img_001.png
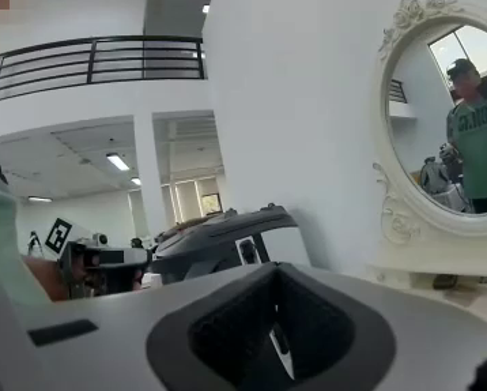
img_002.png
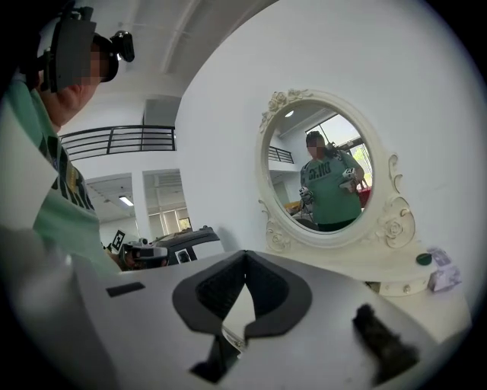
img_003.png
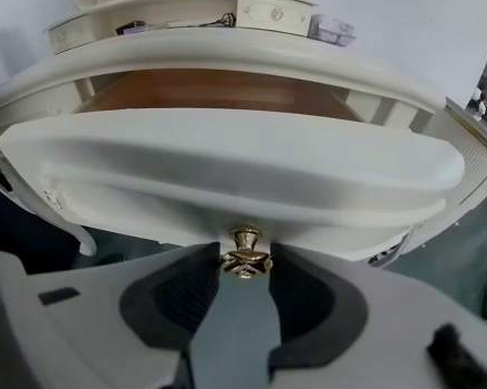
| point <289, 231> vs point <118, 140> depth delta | 0.03m |
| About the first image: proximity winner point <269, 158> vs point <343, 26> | Point <343, 26> |
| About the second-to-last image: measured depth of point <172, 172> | 2.41m |
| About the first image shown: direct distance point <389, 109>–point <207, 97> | 2.54m |
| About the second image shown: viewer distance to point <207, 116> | 1.03m |
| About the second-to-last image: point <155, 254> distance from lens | 0.22m |
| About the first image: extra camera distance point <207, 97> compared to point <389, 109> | 2.08m |
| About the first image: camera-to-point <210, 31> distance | 2.28m |
